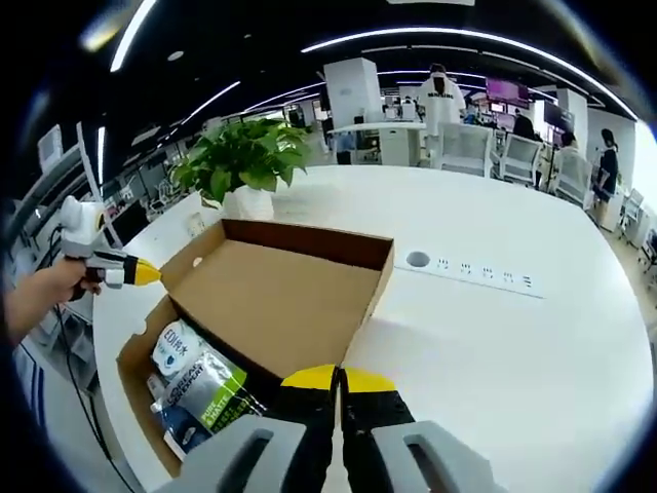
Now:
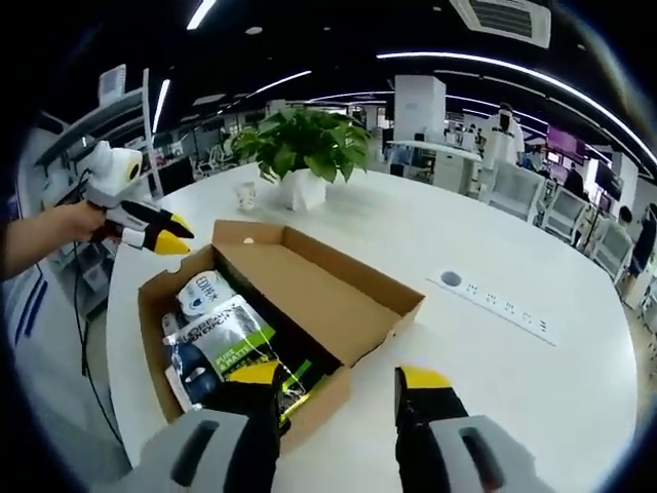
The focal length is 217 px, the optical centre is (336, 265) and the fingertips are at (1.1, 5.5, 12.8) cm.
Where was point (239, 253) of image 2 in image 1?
[193, 287]
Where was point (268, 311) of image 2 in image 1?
[231, 355]
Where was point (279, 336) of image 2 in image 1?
[251, 377]
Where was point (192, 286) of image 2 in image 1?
[162, 342]
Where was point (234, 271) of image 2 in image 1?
[193, 318]
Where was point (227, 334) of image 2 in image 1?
[205, 386]
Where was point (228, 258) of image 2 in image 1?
[183, 305]
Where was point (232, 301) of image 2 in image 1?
[201, 351]
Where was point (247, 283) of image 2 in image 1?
[206, 330]
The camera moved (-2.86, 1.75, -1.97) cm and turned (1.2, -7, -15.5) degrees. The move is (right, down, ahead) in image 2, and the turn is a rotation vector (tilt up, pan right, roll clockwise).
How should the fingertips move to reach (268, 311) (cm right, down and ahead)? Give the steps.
Match in image 1: (231, 355)
Lens distortion: too large to triangulate
Depth ≈ 22.4 cm
Right of the camera ≈ -7.4 cm
Down from the camera ≈ 5.1 cm
From the fingertips = (right, down, depth) - fingertips = (-7.4, 5.1, 22.4) - (1.1, 5.5, 12.8) = (-8.5, -0.4, 9.6) cm
Between the fingers? no
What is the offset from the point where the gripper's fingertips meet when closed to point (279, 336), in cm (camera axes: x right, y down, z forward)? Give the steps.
Match in image 1: (251, 377)
Lens distortion: too large to triangulate
Depth ≈ 20.7 cm
Right of the camera ≈ -5.8 cm
Down from the camera ≈ 7.2 cm
From the fingertips = (right, down, depth) - fingertips = (-5.8, 7.2, 20.7) - (1.1, 5.5, 12.8) = (-6.9, 1.7, 7.9) cm
Between the fingers? no
